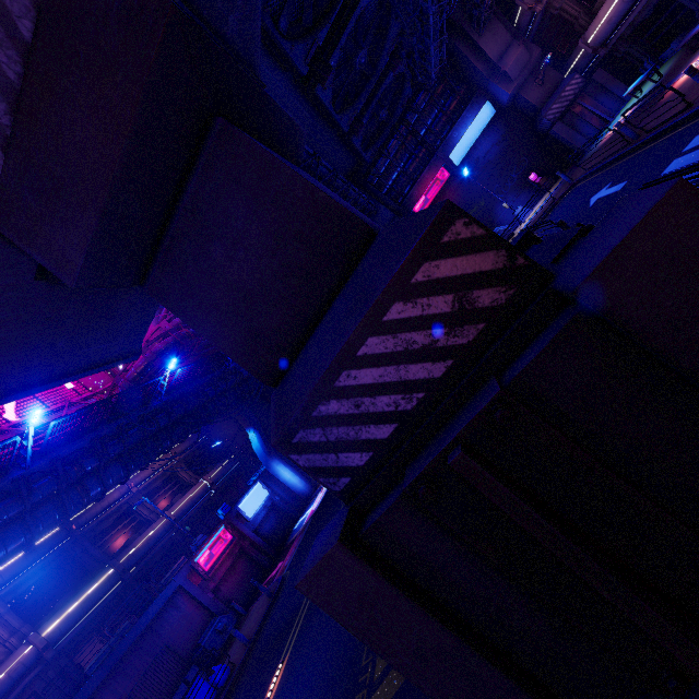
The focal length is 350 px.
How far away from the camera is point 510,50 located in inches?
900

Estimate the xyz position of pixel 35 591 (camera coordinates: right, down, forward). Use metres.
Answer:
(-19.68, 15.16, 21.91)

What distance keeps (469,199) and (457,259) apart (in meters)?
30.2

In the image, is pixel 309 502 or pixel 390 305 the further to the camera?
pixel 309 502

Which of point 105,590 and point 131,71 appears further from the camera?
point 105,590

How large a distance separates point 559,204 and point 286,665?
82.0ft

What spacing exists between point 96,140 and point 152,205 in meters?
0.64

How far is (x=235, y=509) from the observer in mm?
26672

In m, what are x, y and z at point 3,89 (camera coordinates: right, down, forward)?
(-3.14, -2.37, 3.17)

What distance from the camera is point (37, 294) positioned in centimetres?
464

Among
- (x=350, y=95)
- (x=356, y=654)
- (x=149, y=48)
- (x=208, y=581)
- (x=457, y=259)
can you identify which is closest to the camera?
(x=457, y=259)

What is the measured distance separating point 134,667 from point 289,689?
13956 millimetres

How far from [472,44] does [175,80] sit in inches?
1118

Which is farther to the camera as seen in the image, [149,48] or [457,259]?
[149,48]

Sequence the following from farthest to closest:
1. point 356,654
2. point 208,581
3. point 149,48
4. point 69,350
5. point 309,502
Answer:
1. point 309,502
2. point 208,581
3. point 356,654
4. point 69,350
5. point 149,48

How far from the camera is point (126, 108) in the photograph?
9.87ft

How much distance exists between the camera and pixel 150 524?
1126 inches

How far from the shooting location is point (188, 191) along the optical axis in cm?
349

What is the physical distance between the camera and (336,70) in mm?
14977

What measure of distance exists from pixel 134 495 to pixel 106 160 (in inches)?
1327

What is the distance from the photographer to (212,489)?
3350 centimetres

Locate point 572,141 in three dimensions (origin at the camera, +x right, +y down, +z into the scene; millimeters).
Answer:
(14838, -13822, 23219)

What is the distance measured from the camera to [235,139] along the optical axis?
3.25 m
